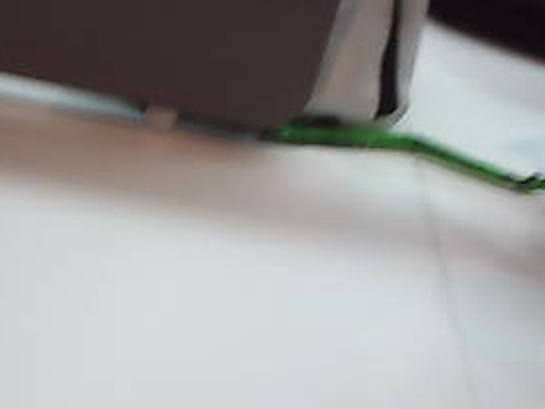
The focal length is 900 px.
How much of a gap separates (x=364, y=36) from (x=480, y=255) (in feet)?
0.602

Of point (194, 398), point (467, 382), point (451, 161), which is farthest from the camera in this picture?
point (451, 161)

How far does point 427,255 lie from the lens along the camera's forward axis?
61.4cm

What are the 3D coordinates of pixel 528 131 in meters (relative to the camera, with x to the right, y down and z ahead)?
(0.219, -0.062, 0.817)

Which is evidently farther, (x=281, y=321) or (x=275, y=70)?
(x=275, y=70)

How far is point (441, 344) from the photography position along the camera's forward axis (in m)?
0.538

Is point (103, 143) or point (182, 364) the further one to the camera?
point (103, 143)

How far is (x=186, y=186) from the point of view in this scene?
2.008ft

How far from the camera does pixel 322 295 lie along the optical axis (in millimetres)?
550

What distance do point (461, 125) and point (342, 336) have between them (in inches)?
13.03

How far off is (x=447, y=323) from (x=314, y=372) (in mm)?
109

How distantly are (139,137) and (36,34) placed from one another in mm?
101

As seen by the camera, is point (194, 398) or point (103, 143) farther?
point (103, 143)

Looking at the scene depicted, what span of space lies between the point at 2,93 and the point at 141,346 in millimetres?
277

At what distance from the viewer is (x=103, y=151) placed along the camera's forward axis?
62.5 centimetres

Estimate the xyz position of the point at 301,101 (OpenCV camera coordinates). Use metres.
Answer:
(0.020, -0.072, 0.651)

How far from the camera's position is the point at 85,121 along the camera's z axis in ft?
2.143

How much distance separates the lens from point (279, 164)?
668 millimetres

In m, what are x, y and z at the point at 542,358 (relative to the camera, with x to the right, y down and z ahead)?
(0.159, 0.092, 0.551)

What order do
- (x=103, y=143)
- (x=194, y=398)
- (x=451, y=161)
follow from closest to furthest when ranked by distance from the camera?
(x=194, y=398) < (x=103, y=143) < (x=451, y=161)

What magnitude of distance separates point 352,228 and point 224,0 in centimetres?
17.4

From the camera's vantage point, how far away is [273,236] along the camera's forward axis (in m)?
0.589

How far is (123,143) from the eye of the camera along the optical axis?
2.098 feet
